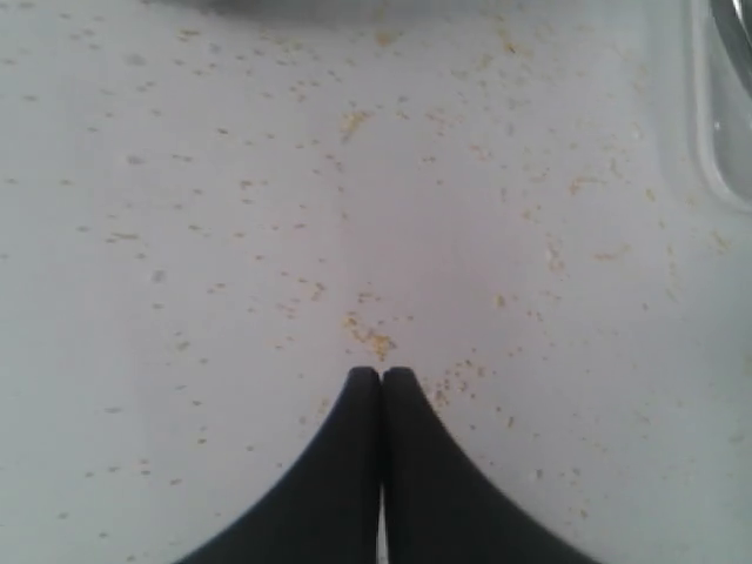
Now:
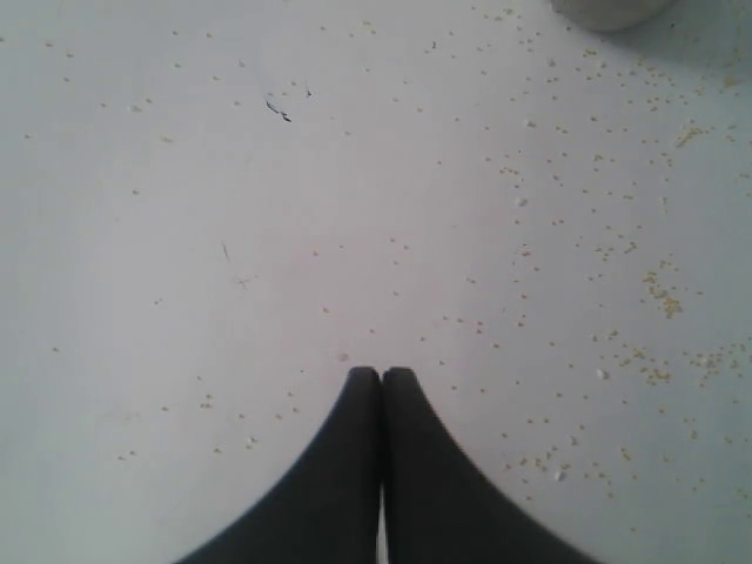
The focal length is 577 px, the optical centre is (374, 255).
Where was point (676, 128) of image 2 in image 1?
[334, 118]
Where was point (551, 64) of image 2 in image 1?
[138, 62]
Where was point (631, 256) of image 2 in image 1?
[319, 302]
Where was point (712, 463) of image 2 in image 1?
hidden
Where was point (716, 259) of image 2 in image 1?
[417, 269]
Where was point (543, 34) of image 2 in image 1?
[111, 19]
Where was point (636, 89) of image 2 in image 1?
[270, 76]
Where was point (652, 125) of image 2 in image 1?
[304, 120]
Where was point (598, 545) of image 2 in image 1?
out of view
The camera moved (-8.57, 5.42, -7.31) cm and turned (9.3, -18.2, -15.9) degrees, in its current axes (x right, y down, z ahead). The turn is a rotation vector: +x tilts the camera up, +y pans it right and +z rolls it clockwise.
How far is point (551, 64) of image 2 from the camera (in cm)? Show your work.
Same point in image 1: (138, 62)
Lens distortion: small
With the camera's turn undone = (138, 62) rotated by (-9.3, 18.2, 15.9) degrees = (379, 142)
Shift in x = 379 − 551 = -172 px
Pixels from centre = 379 − 374 = 5 px
Depth = (focal length × move right − pixels from centre × move ahead) ÷ shift = (577 × (-8.57) − 5 × (-7.31)) ÷ (-172) = (-4944.89 − (-36.55)) ÷ (-172) = -4908.34 ÷ (-172) = 28.5 cm
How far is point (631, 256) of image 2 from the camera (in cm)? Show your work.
Same point in image 1: (319, 302)
Lens distortion: small
With the camera's turn undone = (319, 302) rotated by (-9.3, 18.2, 15.9) degrees = (479, 408)
Shift in x = 479 − 631 = -152 px
Pixels from centre = 479 − 374 = 105 px
Depth = (focal length × move right − pixels from centre × move ahead) ÷ shift = (577 × (-8.57) − 105 × (-7.31)) ÷ (-152) = (-4944.89 − (-767.55)) ÷ (-152) = -4177.34 ÷ (-152) = 27.5 cm
